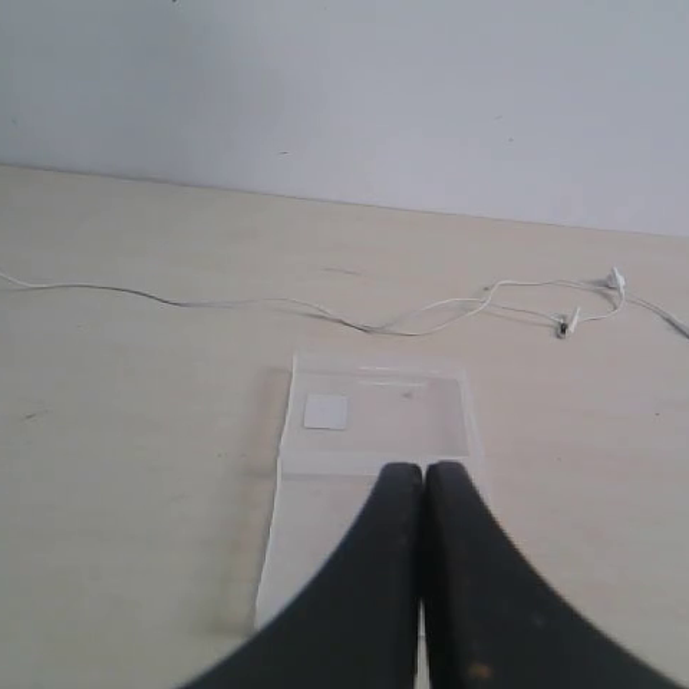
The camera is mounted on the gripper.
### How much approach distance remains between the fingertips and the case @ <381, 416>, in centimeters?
28.2 cm

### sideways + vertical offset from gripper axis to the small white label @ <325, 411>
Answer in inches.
left by 2.2 in, down by 5.1 in

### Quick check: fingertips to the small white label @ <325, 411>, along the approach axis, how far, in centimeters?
28.3 cm

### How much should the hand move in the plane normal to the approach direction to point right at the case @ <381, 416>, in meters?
left by 0.022 m, down by 0.132 m

